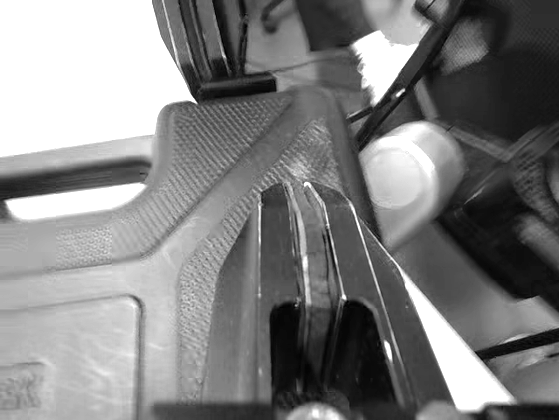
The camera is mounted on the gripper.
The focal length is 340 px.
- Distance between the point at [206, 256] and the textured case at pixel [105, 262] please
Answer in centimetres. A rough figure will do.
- 3 cm
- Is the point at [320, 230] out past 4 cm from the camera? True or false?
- true
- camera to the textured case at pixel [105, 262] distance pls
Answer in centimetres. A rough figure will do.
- 9 cm
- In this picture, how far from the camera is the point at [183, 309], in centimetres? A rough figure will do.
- 8 cm
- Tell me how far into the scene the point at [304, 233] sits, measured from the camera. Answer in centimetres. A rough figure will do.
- 7 cm
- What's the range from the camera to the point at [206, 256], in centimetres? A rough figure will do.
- 9 cm
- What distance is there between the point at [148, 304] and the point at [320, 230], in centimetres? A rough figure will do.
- 5 cm
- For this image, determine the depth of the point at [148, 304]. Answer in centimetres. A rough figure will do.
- 8 cm
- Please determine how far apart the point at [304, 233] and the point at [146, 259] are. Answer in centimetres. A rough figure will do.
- 5 cm
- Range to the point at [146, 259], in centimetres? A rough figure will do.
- 9 cm
